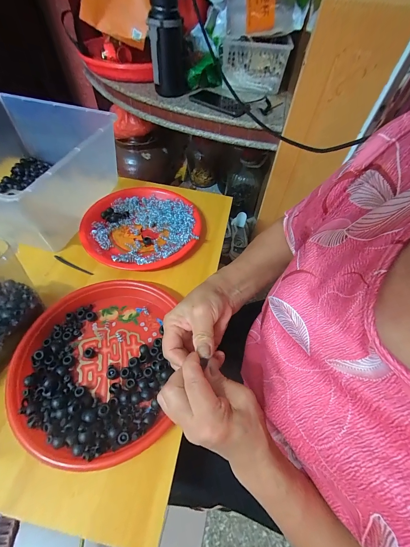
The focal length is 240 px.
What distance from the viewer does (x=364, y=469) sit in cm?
15.5

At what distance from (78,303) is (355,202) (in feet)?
1.281

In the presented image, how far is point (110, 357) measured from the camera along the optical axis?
1.136 feet

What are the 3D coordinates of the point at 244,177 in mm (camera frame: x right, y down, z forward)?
(174, -421, 1052)

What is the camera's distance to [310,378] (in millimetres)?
211

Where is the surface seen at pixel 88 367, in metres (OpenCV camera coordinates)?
(-0.164, 0.132, 0.337)

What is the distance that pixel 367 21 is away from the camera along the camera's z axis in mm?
433

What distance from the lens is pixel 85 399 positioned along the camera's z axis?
30.8 cm

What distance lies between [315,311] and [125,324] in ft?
0.912

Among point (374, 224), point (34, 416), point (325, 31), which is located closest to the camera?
point (374, 224)

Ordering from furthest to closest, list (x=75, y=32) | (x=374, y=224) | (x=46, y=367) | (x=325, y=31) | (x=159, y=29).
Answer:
1. (x=75, y=32)
2. (x=159, y=29)
3. (x=325, y=31)
4. (x=46, y=367)
5. (x=374, y=224)

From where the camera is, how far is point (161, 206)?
533mm

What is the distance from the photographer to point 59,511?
10.01 inches

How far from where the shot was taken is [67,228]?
47.6 cm

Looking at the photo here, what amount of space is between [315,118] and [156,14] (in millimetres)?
458

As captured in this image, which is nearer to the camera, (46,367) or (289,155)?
(46,367)

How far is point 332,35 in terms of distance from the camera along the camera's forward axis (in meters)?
0.449

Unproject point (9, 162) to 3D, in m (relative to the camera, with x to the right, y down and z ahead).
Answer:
(-0.490, -0.278, 0.600)

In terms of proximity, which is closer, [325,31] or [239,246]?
[325,31]

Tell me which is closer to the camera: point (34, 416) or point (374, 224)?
point (374, 224)

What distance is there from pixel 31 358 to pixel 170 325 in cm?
21.1

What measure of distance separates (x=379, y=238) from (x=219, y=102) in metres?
0.802

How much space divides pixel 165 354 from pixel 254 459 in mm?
128
